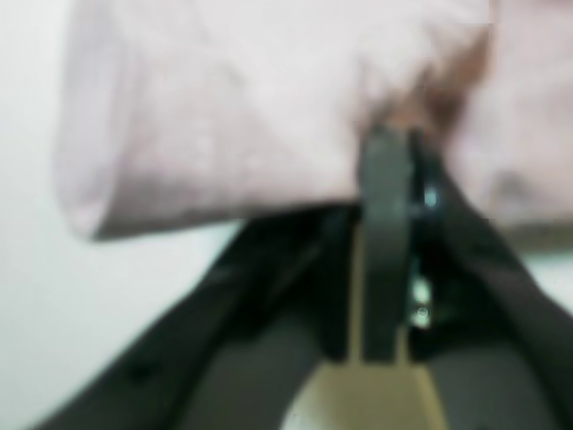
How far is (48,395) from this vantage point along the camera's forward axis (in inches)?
7.86

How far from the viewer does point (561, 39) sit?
0.16 m

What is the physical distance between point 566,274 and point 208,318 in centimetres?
14.7

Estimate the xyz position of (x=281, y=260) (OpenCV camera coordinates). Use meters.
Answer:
(0.000, 0.007, 0.089)

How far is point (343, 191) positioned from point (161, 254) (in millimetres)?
114

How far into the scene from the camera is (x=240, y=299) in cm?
7.8

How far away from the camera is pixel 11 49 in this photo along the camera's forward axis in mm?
205

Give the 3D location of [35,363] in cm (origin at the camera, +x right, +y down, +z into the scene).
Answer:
(-8.3, 5.0, 20.1)

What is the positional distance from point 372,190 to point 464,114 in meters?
0.07

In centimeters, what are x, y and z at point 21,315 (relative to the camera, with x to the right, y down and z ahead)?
(-8.8, 3.4, 20.2)

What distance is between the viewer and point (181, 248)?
0.646 feet

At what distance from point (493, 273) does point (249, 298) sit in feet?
0.11

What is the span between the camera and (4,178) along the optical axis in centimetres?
20.4

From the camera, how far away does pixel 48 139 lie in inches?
7.97

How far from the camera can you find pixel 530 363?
0.06 metres

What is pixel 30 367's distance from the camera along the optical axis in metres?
0.20
